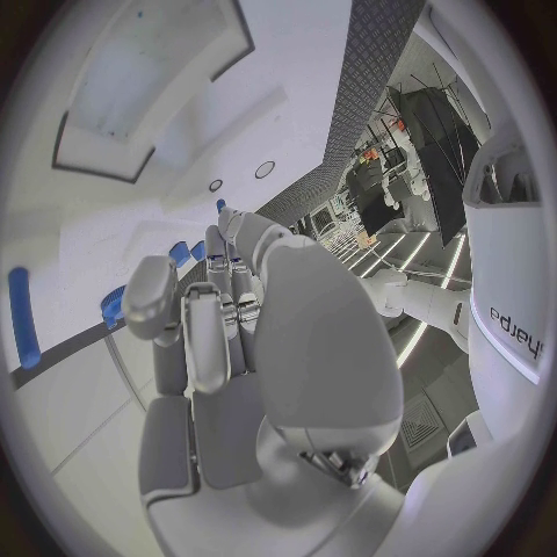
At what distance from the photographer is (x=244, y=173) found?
13.5 centimetres

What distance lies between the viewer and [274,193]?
0.225 meters

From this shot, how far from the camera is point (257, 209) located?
245mm

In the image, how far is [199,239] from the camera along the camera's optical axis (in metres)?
0.193

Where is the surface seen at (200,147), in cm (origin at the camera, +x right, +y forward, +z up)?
(-4.5, 7.8, 6.4)

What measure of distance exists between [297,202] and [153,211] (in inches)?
13.46

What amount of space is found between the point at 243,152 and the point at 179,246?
11.0 cm

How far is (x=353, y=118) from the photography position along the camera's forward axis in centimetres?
13.9

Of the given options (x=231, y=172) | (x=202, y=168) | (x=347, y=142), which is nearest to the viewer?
(x=202, y=168)

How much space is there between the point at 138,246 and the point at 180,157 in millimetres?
91

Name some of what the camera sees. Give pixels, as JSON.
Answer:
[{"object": "small blue peg", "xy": [22, 316]}]

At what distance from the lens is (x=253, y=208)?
23.4cm

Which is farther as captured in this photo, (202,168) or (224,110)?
(202,168)

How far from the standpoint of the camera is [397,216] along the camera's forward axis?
237.8 cm

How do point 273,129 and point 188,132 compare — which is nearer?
point 188,132

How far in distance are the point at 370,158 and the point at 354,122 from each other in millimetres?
1732

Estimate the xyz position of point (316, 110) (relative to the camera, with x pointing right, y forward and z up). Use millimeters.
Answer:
(38, 105, 118)

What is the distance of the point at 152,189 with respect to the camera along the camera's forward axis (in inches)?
3.17
